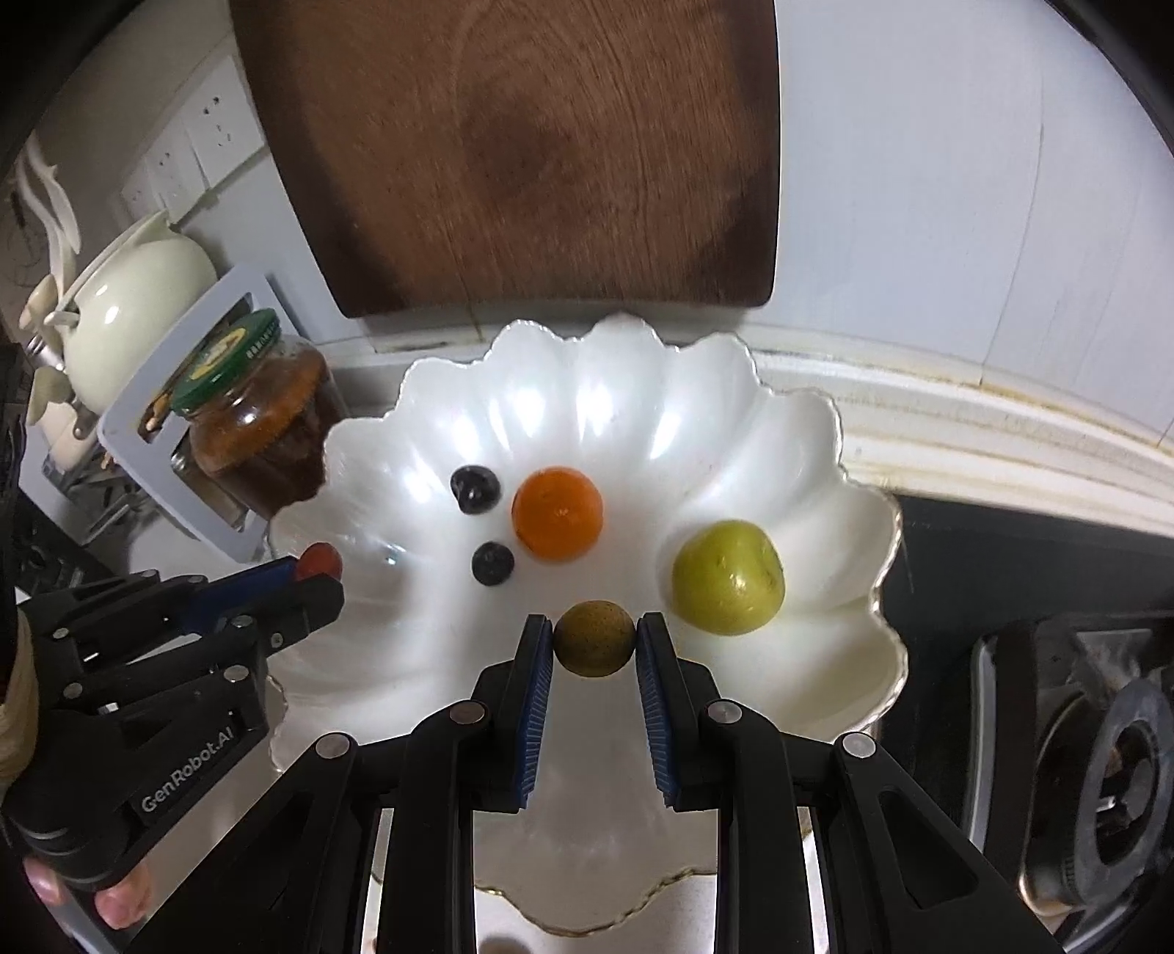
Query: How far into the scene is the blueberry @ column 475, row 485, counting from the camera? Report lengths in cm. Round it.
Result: It's roughly 24cm from the lens.
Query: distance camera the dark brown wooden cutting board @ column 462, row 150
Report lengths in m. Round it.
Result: It's roughly 0.15m from the lens.
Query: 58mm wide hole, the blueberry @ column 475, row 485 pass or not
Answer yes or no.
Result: Yes.
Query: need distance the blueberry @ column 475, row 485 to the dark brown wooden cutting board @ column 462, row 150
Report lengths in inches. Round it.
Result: I'd say 7in.
